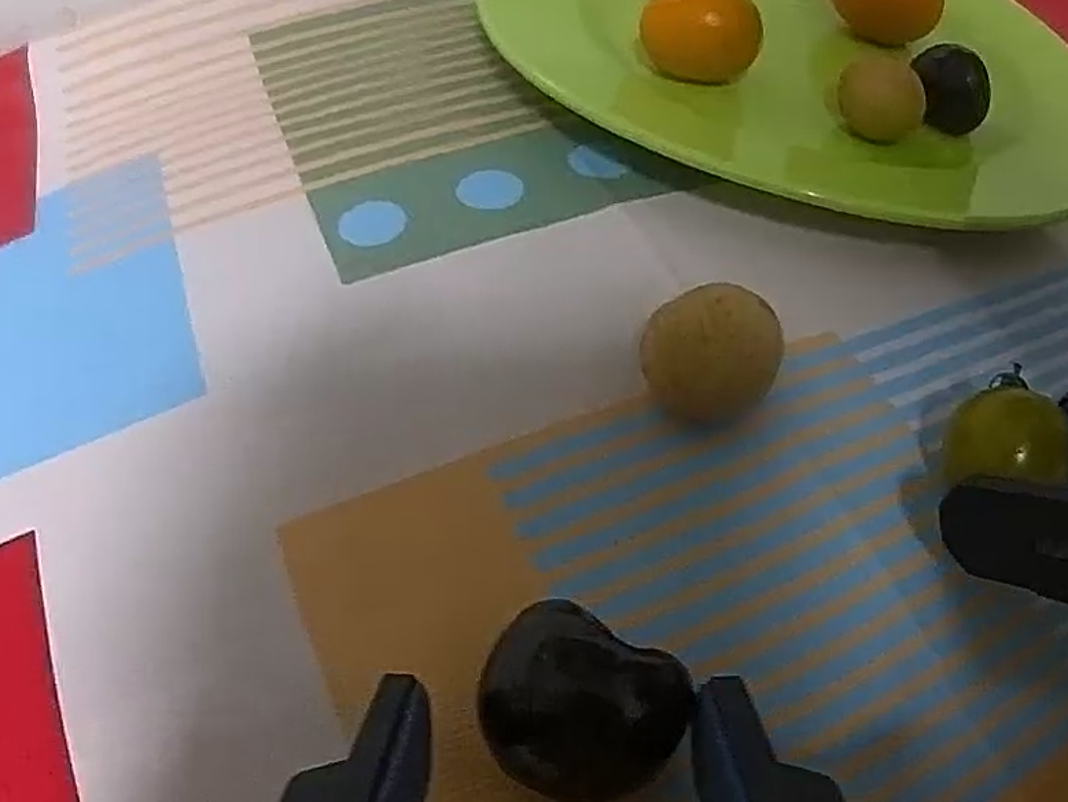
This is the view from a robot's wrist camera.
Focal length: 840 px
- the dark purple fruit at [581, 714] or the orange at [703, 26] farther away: The orange.
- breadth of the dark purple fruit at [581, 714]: 2.9 centimetres.
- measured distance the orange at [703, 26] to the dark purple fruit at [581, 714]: 18.9 centimetres.
